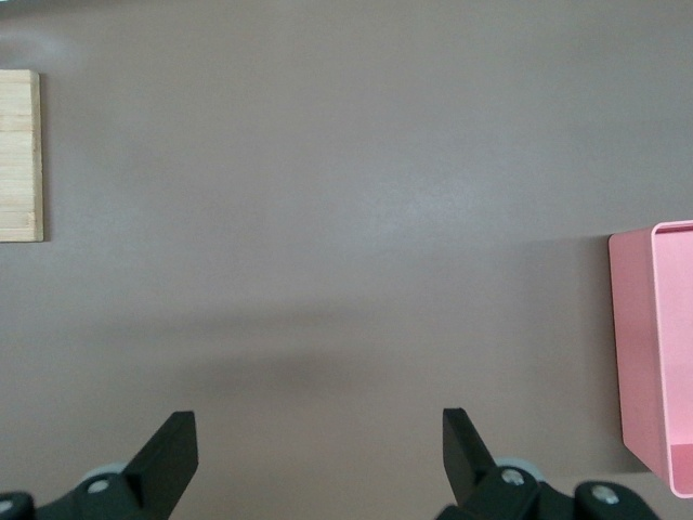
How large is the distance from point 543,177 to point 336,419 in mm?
448

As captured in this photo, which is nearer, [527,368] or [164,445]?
[164,445]

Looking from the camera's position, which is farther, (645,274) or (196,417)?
(196,417)

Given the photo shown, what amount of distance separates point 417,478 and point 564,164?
488mm

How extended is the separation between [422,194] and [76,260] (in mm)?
506

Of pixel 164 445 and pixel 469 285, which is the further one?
pixel 469 285

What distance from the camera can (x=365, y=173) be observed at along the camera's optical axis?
0.588 metres

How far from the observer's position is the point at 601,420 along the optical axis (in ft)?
1.918

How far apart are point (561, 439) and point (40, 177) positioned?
830 mm

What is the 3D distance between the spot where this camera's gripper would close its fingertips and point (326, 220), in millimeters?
443

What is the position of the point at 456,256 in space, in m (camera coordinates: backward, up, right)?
(-0.586, 0.008, 0.150)

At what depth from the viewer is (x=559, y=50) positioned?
0.576 meters

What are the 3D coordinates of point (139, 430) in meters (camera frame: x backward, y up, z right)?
(-0.602, -0.245, -0.304)

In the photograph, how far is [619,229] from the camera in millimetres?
579

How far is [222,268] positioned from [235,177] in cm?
13.0

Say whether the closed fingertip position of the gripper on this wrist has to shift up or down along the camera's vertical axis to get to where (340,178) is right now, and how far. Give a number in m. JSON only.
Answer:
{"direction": "up", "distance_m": 0.177}

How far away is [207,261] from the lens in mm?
596

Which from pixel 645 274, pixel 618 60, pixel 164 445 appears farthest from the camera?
pixel 618 60

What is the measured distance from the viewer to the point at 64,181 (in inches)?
23.59

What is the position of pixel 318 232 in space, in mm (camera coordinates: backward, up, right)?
(-591, 41, -43)

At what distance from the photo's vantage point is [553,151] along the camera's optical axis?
1.901 feet

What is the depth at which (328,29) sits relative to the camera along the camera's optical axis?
0.585 m

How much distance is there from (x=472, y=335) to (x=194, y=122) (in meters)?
0.495

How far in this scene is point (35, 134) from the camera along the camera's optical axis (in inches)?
23.11

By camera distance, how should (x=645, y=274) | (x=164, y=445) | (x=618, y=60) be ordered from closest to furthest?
1. (x=164, y=445)
2. (x=645, y=274)
3. (x=618, y=60)

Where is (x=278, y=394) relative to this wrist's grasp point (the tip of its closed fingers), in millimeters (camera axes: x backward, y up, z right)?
(-433, -130, -89)

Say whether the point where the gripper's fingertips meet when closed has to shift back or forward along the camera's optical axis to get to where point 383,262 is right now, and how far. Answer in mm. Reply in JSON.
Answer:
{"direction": "forward", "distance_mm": 425}
